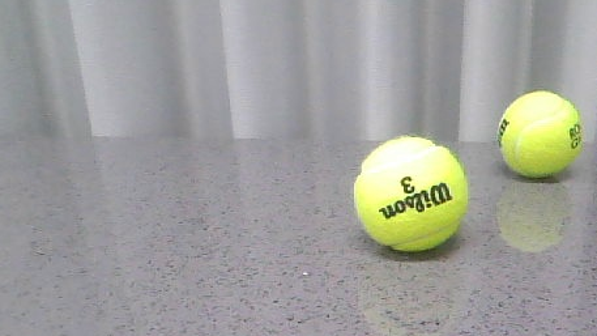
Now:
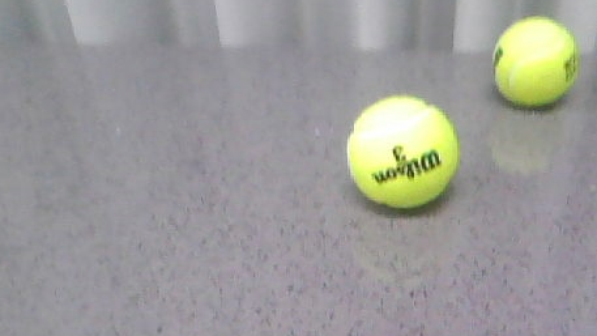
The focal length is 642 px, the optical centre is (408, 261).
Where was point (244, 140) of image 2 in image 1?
[250, 203]
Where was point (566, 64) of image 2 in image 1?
[571, 132]
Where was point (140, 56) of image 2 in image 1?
[153, 147]
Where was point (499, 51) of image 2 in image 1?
[504, 122]
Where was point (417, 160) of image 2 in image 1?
[427, 192]
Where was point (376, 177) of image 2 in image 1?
[385, 212]
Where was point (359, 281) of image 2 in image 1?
[366, 312]
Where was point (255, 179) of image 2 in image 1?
[258, 232]
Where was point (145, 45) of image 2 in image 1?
[159, 139]
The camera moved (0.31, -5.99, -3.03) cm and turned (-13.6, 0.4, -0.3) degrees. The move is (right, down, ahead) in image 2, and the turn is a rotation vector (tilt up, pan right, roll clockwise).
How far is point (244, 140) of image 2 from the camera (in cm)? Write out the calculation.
Match in image 1: (250, 203)
Lens distortion: small
With the camera's turn undone = (250, 203) rotated by (13.6, -0.4, 0.3) degrees = (238, 42)
Parallax in y = 42 - 140 = -98 px
Pixels from centre = 42 - 261 = -219 px
Depth = (focal length * move down - pixels from centre * move ahead) / parallax = (642 * (-5.99) - (-219) * (-3.03)) / (-98) = (-3845.58 - 663.57) / (-98) = -4509.15 / (-98) = 46.0 cm
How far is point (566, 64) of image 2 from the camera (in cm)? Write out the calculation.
Match in image 1: (571, 132)
Lens distortion: small
With the camera's turn undone = (571, 132) rotated by (13.6, -0.4, 0.3) degrees = (580, -36)
Parallax in y = -36 - 64 = -100 px
Pixels from centre = -36 - 261 = -297 px
Depth = (focal length * move down - pixels from centre * move ahead) / parallax = (642 * (-5.99) - (-297) * (-3.03)) / (-100) = (-3845.58 - 899.91) / (-100) = -4745.49 / (-100) = 47.5 cm
